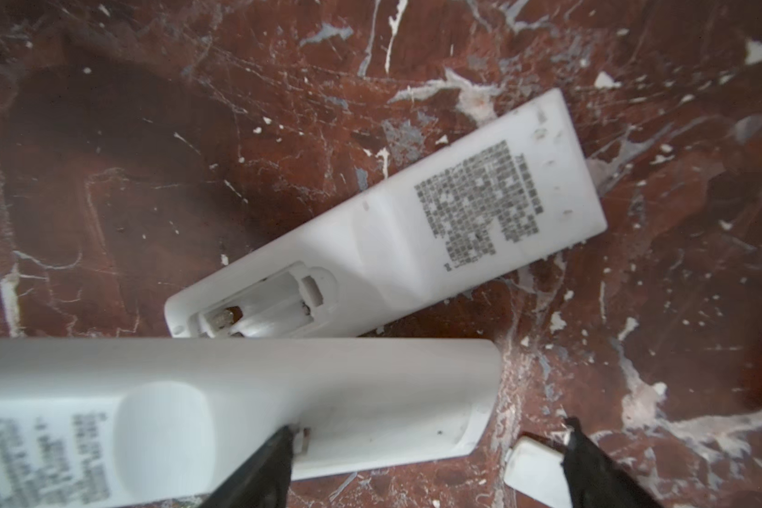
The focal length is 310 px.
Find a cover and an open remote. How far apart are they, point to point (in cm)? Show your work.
Cover: pixel (538, 467), depth ≈ 14.1 cm
Open remote: pixel (400, 239), depth ≈ 11.5 cm
Difference across the image ≈ 11.2 cm
Depth difference = 14.1 - 11.5 = 2.6 cm
Distance = √(difference across the image² + depth difference²) = √(11.2² + 2.6²) = 11.5 cm
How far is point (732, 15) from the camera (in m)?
0.103
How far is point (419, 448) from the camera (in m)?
0.112
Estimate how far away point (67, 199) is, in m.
0.155
